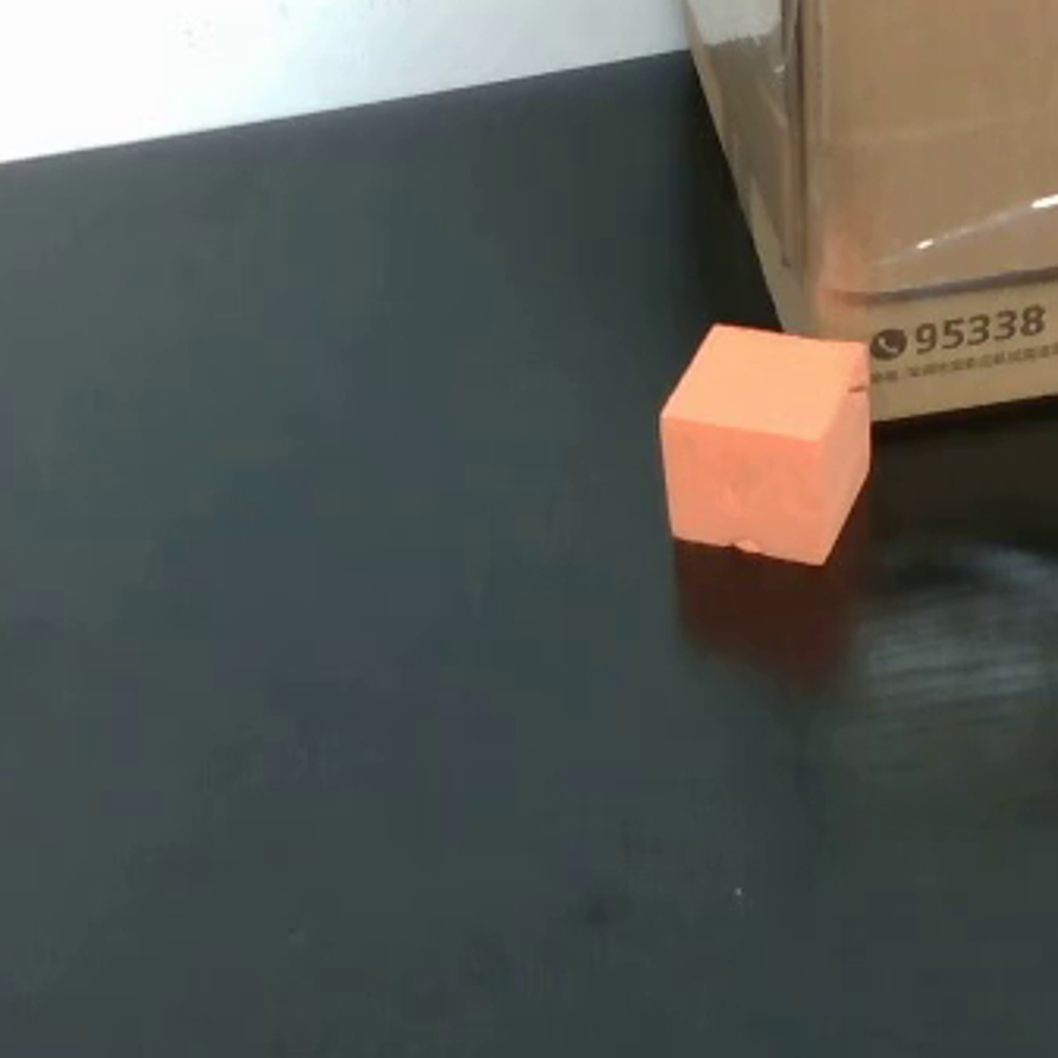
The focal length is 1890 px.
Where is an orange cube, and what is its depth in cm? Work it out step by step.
Position in the image: (770, 412)
Endpoints: (750, 550), (778, 338)
Size in the image = sqrt((778 - 750)^2 + (550 - 338)^2) = 214 px
True size: about 4.8 cm
Distance from the camera = focal length * true size / size in the image = 1890 * 4.8 / 214 = 42.4 cm
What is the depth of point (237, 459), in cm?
47.7
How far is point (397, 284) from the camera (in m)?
0.529
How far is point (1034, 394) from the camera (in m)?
0.453
